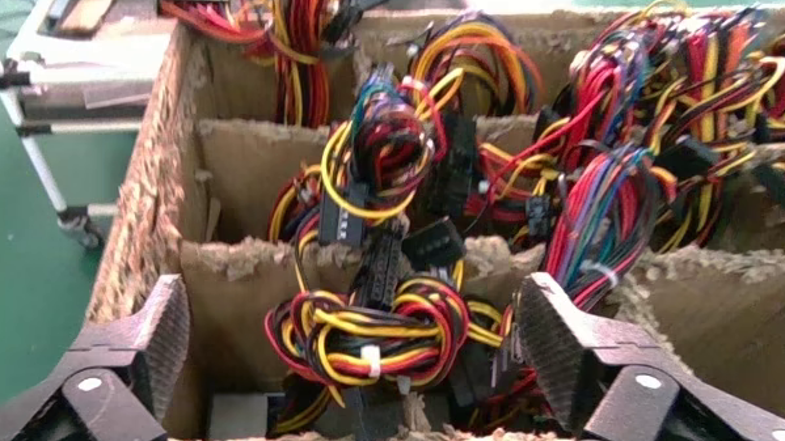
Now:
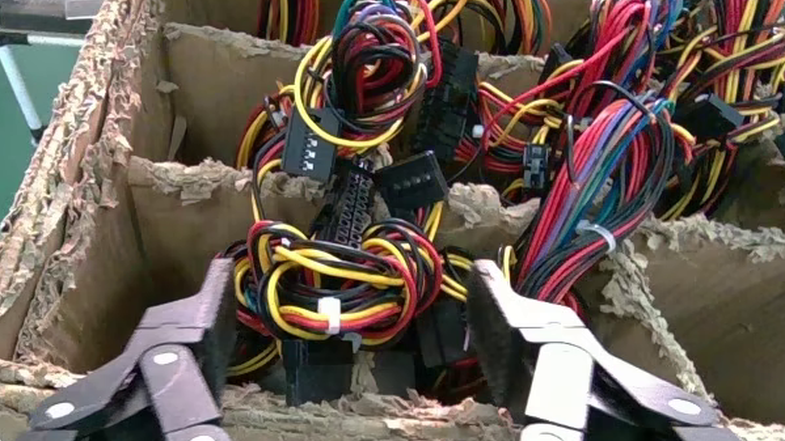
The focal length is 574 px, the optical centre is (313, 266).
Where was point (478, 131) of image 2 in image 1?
[484, 187]
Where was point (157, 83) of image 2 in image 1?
[194, 173]
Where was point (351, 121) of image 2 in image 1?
[374, 195]
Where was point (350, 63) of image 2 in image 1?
[369, 150]
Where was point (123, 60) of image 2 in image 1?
[168, 160]
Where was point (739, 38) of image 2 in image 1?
[706, 86]
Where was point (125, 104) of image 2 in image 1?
[171, 197]
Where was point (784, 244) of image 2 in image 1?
[772, 264]
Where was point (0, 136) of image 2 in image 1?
[28, 220]
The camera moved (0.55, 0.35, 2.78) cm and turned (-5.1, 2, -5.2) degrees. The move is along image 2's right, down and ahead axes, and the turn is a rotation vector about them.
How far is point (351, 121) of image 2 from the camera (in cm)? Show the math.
Match in image 1: (374, 195)
Lens distortion: small
Corrected for the turn = (374, 195) rotated by (5.1, -2, 5.2) degrees = (363, 148)
Parallax in y = 148 - 121 = 27 px
Pixels from centre = 148 - 266 = -118 px
Depth = (focal length × move down - pixels from centre × move ahead) / parallax = (574 × 0.35 - (-118) × 2.78) / 27 = (200.9 - (-328.04)) / 27 = 528.94 / 27 = 19.6 cm
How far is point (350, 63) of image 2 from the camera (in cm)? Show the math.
Match in image 1: (369, 150)
Lens distortion: small
Corrected for the turn = (369, 150) rotated by (5.1, -2, 5.2) degrees = (363, 101)
Parallax in y = 101 - 63 = 38 px
Pixels from centre = 101 - 266 = -165 px
Depth = (focal length × move down - pixels from centre × move ahead) / parallax = (574 × 0.35 - (-165) × 2.78) / 38 = (200.9 - (-458.7)) / 38 = 659.6 / 38 = 17.4 cm
